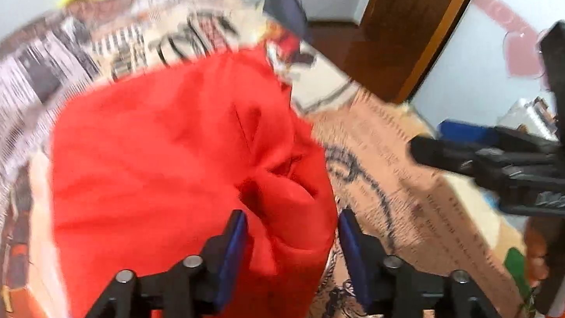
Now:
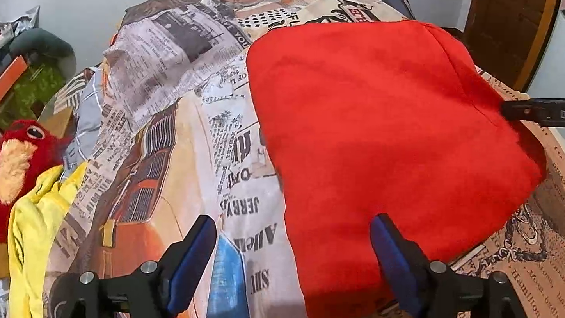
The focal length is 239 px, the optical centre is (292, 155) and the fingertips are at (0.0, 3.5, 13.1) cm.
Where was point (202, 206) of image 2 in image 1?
[56, 273]
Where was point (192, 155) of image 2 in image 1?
[46, 219]
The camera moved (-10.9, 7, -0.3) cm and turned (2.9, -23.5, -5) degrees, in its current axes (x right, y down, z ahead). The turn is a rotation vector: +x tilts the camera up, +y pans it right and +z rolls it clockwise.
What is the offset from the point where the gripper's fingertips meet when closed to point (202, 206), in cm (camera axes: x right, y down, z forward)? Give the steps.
Match in image 1: (56, 273)
Lens distortion: too large to triangulate
Depth by eye ≈ 23.8 cm
Right of the camera ≈ -9.6 cm
Down from the camera ≈ 5.4 cm
Offset = (right, down, depth) - fingertips = (-9.6, 5.4, 23.8) - (0.0, 3.5, 13.1) = (-9.6, 1.9, 10.7) cm
Between the fingers? no
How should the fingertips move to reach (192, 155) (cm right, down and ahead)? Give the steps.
Match in image 1: (46, 219)
Lens distortion: too large to triangulate
Depth by eye ≈ 28.7 cm
Right of the camera ≈ -12.8 cm
Down from the camera ≈ 0.0 cm
Offset = (right, down, depth) - fingertips = (-12.8, 0.0, 28.7) - (0.0, 3.5, 13.1) = (-12.8, -3.5, 15.6) cm
Between the fingers? no
